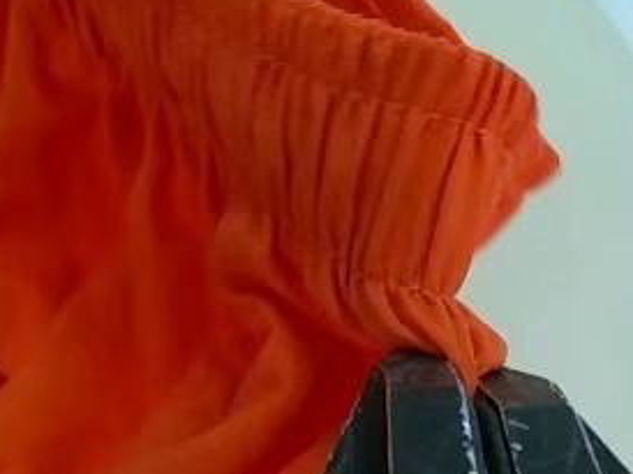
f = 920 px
Q: In terms of depth, which comes first from the camera: the surface at (537,417) or the surface at (380,223)?
A: the surface at (537,417)
Q: How far away from the viewer does the surface at (375,160) sit, in cm?
A: 9.6 centimeters
Q: Give the depth of the surface at (185,31) relative to the camera. Report lengths in cm.
A: 11.3 centimeters
Q: nearer the camera? the surface at (562,419) or the surface at (490,188)
A: the surface at (562,419)
Q: Compute the depth of the surface at (303,373) in camera coordinates. Report lengths in cm.
A: 10.8 centimeters
Q: how far is it the surface at (380,223) to the surface at (490,188)
Report lengths in cm.
A: 1.2 centimeters
Q: Could you work out the distance between the surface at (537,417) and the surface at (303,373), in cm?
A: 4.0 centimeters
